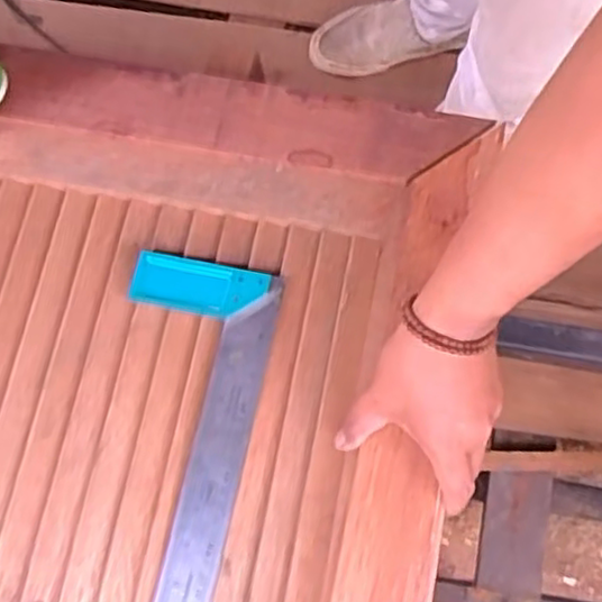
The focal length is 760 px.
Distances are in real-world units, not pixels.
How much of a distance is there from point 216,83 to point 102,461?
301mm

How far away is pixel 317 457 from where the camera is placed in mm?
550

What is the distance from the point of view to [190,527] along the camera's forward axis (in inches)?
21.25

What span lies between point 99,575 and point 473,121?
429mm

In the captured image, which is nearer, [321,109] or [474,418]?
[474,418]

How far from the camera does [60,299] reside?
1.973 ft

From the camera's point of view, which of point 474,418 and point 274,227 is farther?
point 274,227

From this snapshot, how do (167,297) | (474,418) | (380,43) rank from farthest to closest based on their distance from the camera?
(380,43)
(167,297)
(474,418)

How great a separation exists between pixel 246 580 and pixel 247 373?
0.468 feet

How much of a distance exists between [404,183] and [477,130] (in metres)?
0.07

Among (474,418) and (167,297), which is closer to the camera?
(474,418)

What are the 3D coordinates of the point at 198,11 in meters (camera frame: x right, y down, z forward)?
(-0.162, -0.466, 1.242)

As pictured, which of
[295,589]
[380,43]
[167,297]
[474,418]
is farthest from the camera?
[380,43]

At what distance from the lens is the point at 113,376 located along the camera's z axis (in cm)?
58.0

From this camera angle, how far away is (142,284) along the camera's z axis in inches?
23.03

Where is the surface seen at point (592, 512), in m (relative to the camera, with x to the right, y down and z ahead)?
(0.429, 0.312, 1.076)

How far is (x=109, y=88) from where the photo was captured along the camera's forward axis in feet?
2.04

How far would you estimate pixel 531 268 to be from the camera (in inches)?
16.00

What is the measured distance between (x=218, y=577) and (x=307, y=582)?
6.0cm

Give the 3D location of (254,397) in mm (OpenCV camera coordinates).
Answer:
(-33, 70, 562)

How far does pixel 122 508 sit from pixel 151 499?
0.066 feet

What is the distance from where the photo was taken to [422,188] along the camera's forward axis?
573 millimetres

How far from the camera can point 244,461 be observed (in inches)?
21.67
